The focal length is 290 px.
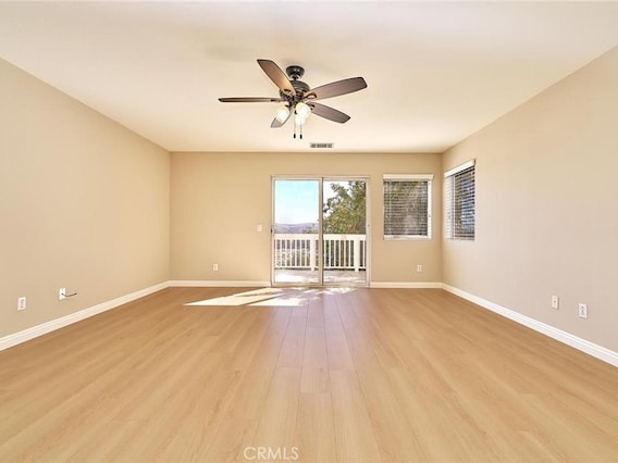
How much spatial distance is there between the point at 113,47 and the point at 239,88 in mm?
1042

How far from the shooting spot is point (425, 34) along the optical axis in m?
2.11

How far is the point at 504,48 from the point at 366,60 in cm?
105

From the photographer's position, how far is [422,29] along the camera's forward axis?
81.2 inches

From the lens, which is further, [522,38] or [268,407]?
[522,38]

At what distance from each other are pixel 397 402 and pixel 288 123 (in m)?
3.45

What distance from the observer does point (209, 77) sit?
2.76 meters

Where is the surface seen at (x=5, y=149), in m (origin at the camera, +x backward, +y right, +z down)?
(-2.58, -2.62, -0.71)

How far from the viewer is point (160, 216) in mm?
5154

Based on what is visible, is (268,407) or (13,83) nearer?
(268,407)

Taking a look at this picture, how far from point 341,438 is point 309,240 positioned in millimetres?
4364

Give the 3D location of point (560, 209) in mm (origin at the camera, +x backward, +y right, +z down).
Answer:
(-2758, 2394, -211)

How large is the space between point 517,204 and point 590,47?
1603 mm

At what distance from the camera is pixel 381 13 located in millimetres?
1920

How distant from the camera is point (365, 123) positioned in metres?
3.88

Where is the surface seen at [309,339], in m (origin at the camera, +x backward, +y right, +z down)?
(-2.79, 0.01, 1.03)

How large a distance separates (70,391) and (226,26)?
8.66 feet

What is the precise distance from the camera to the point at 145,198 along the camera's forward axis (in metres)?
4.70

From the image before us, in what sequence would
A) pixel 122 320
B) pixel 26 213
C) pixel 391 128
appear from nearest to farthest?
pixel 26 213
pixel 122 320
pixel 391 128

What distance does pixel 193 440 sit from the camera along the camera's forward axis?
4.72 feet

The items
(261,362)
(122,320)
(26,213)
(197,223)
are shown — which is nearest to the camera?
(261,362)

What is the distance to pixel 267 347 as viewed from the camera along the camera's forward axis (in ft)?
8.53

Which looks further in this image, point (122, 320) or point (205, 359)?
point (122, 320)
